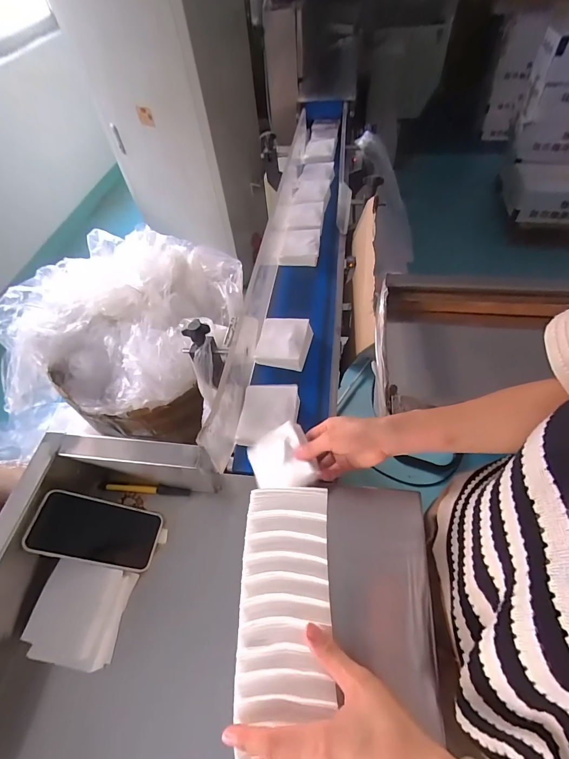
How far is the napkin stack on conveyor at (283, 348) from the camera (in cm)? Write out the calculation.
Opposite edges: (256, 345), (310, 344)
Real size across the view ≈ 10.2 cm
Apparent size = √((310 - 256)² + (345 - 344)²) = 54 px
Focal length ≈ 350 px
Depth = focal length × real size / apparent size = 350 × 10.2 / 54 = 66.1 cm
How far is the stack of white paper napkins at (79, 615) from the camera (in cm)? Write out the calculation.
Opposite edges: (94, 564), (59, 666)
Real size across the view ≈ 13.3 cm
Apparent size = √((94 - 59)² + (666 - 564)²) = 108 px
Depth = focal length × real size / apparent size = 350 × 13.3 / 108 = 43.1 cm
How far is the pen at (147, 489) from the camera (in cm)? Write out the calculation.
Opposite edges: (104, 487), (191, 491)
Real size across the view ≈ 13.2 cm
Apparent size = √((191 - 104)² + (491 - 487)²) = 87 px
Depth = focal length × real size / apparent size = 350 × 13.2 / 87 = 53.1 cm
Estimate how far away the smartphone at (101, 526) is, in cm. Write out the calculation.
Opposite edges: (33, 518), (156, 546)
Real size across the view ≈ 16.7 cm
Apparent size = √((156 - 33)² + (546 - 518)²) = 126 px
Depth = focal length × real size / apparent size = 350 × 16.7 / 126 = 46.4 cm
